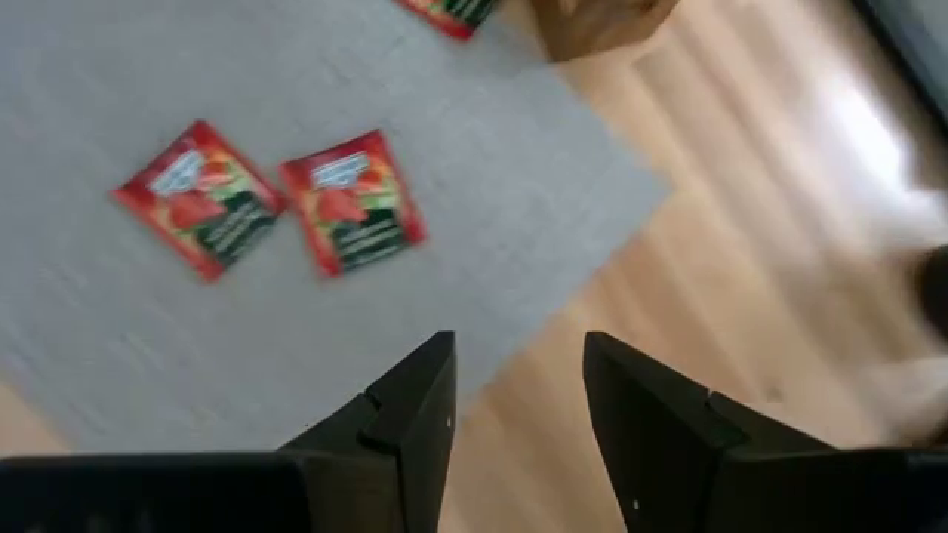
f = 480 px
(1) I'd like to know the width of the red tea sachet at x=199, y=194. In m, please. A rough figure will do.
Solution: roughly 0.08 m
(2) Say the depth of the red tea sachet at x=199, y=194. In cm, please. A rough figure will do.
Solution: roughly 28 cm
